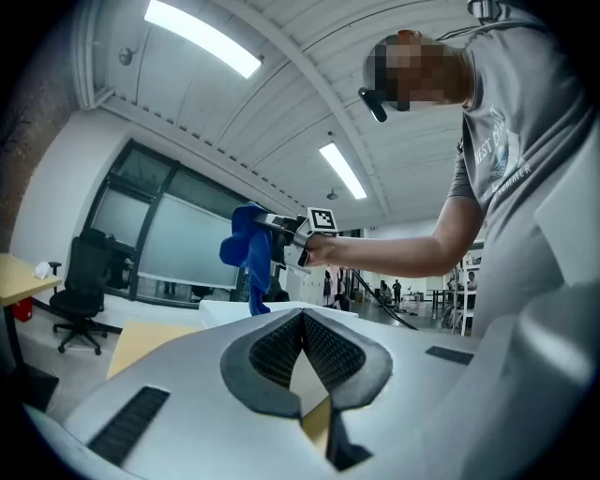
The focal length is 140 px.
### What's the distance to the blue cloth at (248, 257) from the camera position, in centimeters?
28.9

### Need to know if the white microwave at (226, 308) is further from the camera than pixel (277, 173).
no

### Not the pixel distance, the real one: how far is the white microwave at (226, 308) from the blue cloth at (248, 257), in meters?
0.190

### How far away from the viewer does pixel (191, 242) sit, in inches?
79.5

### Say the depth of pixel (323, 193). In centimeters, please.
293.6

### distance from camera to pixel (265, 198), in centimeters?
283.9

